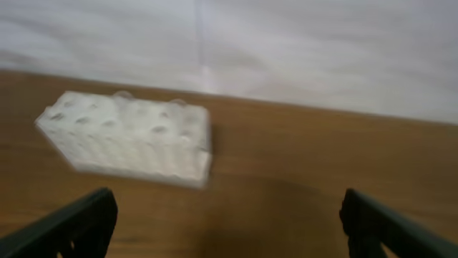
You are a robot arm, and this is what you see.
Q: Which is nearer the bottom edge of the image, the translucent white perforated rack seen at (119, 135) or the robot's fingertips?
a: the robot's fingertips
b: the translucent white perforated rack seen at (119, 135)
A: a
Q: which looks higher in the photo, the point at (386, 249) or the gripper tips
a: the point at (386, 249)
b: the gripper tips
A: b
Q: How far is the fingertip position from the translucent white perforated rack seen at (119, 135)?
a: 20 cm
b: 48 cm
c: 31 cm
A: a
